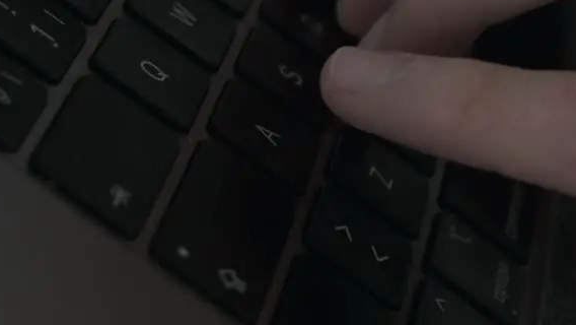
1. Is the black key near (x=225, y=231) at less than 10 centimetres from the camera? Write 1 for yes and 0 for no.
0
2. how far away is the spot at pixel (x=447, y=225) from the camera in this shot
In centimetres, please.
Approximately 20.6 centimetres.
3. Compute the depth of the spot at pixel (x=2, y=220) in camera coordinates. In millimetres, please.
175 millimetres from the camera.
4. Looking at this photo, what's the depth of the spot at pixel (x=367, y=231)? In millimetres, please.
Roughly 198 millimetres.
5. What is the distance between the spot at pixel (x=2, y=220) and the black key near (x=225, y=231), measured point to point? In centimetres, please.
approx 3.1 centimetres
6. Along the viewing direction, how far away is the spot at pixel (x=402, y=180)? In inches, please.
Around 8.2 inches.
